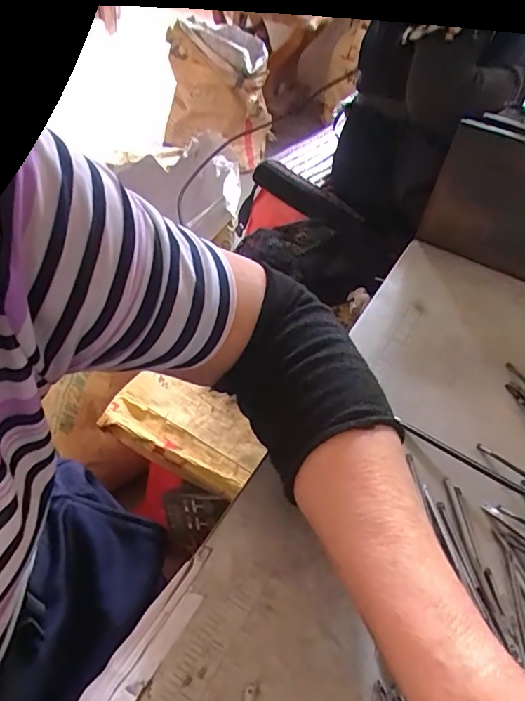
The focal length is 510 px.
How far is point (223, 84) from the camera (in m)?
1.524
